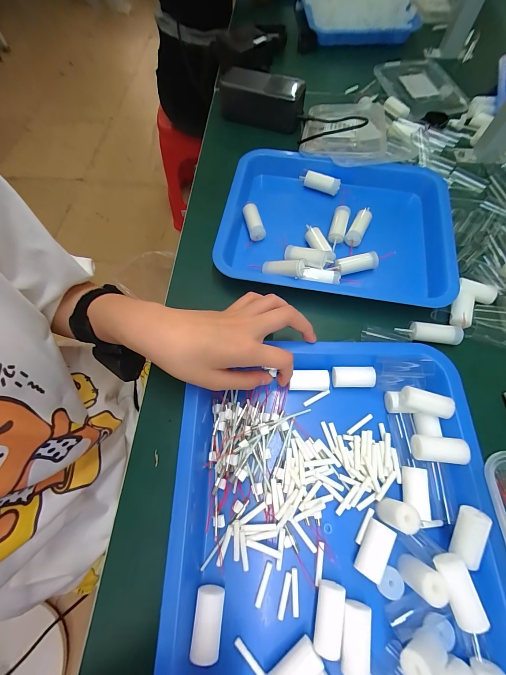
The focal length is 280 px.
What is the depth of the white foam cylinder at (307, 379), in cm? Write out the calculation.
Endpoints: (290, 380), (330, 380)
Real span ≈ 4.1 cm
Apparent span = 330 − 290 = 40 px
Distance = focal length × real span / apparent span = 280 × 4.1 / 40 = 28.7 cm
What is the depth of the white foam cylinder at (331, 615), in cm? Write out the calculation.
Endpoints: (332, 581), (325, 660)
Real span ≈ 6.1 cm
Apparent span = √((332 − 325)² + (660 − 581)²) = 79 px
Distance = focal length × real span / apparent span = 280 × 6.1 / 79 = 21.6 cm
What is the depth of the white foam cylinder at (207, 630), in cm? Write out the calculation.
Endpoints: (211, 584), (202, 667)
Real span ≈ 6.3 cm
Apparent span = √((211 − 202)² + (667 − 584)²) = 83 px
Distance = focal length × real span / apparent span = 280 × 6.3 / 83 = 21.3 cm
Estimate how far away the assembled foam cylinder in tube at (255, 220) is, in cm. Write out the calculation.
Endpoints: (248, 203), (260, 241)
Real span ≈ 5.2 cm
Apparent span = √((260 − 248)² + (241 − 203)²) = 40 px
Distance = focal length × real span / apparent span = 280 × 5.2 / 40 = 36.4 cm
